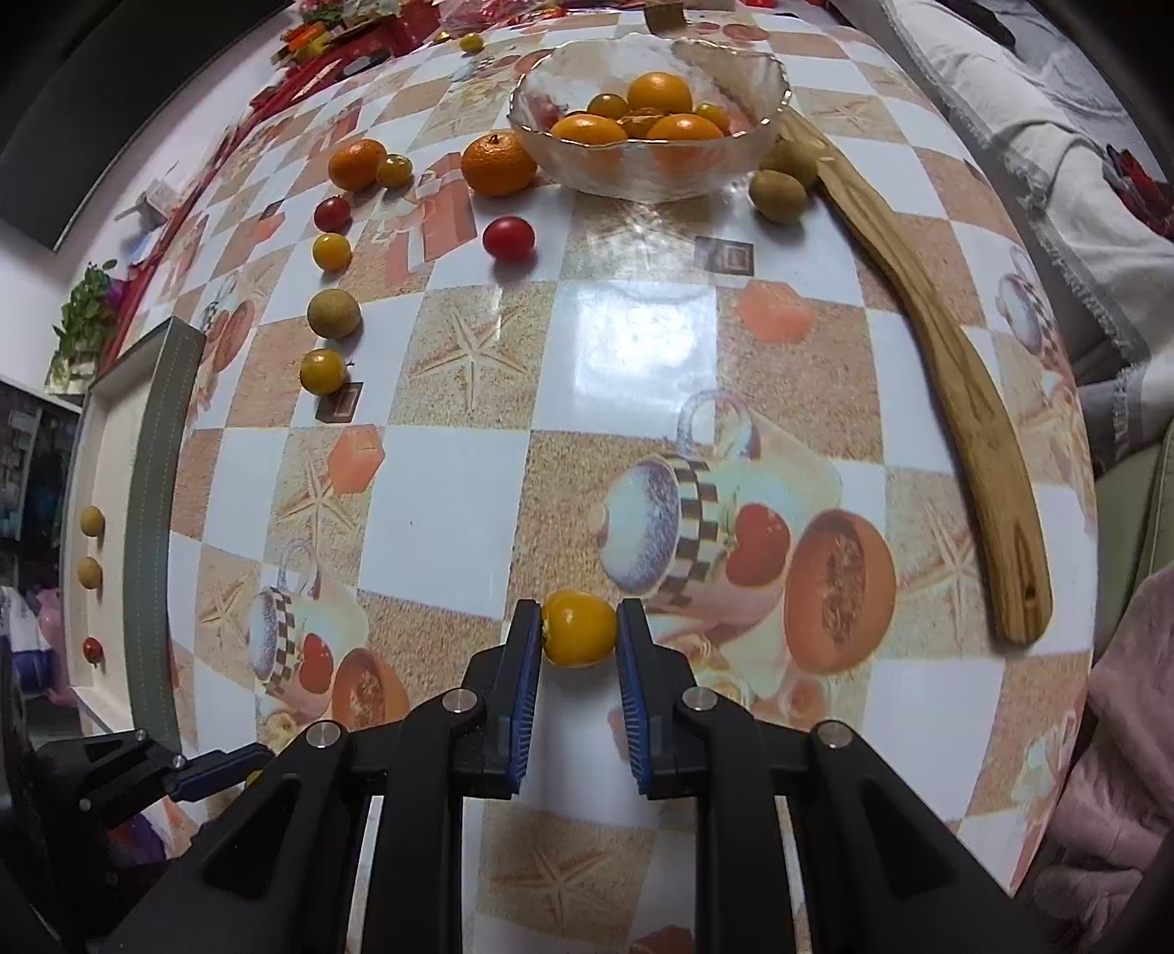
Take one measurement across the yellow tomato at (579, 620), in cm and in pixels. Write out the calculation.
Actual size ≈ 2.0 cm
Edge pixels: (579, 591), (579, 666)
Size in the image = 666 - 591 = 75 px
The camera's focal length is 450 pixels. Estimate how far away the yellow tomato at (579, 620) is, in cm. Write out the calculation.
Distance = focal length · actual size / size in the image = 450 · 2.0 / 75 = 12.0 cm
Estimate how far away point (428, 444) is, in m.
0.164
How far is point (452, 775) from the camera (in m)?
0.064
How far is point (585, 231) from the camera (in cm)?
17.0
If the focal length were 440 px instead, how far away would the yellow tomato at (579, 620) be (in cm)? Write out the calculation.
Distance = focal length · actual size / size in the image = 440 · 2.0 / 75 = 11.7 cm
